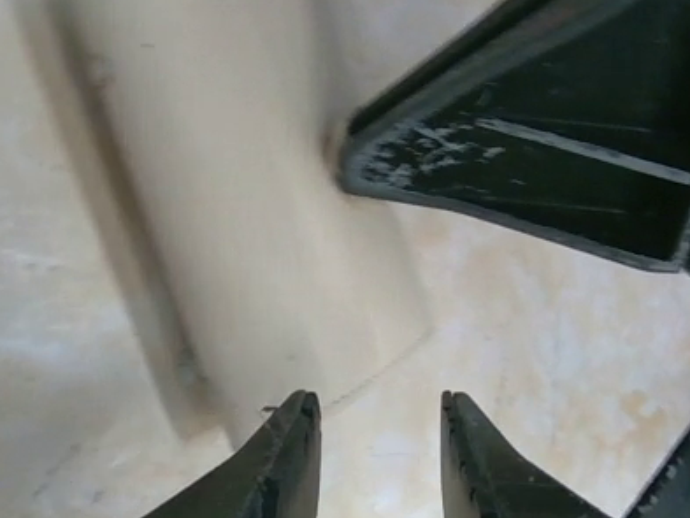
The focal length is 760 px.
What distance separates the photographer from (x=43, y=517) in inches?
6.11

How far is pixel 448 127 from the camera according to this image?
0.17m

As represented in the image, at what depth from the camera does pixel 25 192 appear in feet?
0.52

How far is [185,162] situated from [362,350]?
60mm

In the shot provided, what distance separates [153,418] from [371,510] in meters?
0.08

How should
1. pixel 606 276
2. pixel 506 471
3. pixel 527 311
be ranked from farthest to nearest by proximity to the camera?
pixel 606 276
pixel 527 311
pixel 506 471

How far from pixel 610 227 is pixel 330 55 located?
95mm

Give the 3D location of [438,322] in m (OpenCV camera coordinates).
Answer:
(0.031, 0.021, 0.249)

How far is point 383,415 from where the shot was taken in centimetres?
22.9

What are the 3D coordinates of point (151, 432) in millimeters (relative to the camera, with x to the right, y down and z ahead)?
(-44, 40, 174)

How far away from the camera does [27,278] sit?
156 millimetres

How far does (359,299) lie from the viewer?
0.608ft

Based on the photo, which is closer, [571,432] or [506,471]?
[506,471]

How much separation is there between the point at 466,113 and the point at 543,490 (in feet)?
0.31

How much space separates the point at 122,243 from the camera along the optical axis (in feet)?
0.56

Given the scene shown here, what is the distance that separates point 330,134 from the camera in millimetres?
189

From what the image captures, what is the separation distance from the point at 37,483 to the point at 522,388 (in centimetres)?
18.1

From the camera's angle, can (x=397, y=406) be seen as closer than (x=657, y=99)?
No

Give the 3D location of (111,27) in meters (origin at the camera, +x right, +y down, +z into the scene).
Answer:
(-0.048, -0.047, 0.161)

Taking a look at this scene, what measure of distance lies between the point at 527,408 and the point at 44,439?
183mm

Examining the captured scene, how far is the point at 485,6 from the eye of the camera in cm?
27.4

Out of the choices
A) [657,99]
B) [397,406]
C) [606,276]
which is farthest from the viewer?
[606,276]

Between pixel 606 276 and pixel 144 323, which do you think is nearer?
pixel 144 323
